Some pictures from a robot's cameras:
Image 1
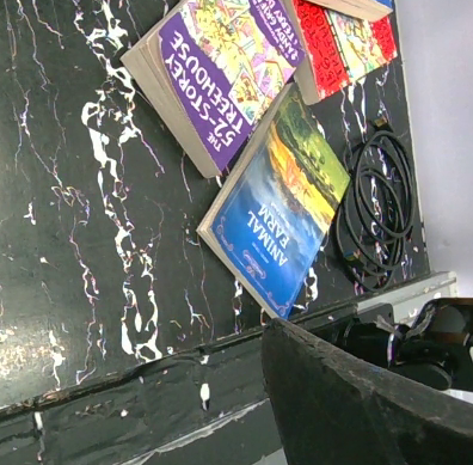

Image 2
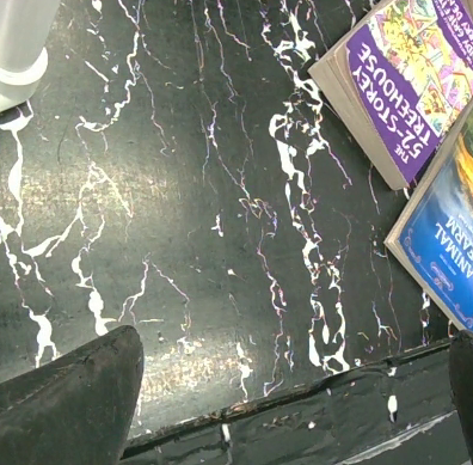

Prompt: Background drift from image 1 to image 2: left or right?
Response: right

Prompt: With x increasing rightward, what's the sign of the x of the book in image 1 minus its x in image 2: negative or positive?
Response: negative

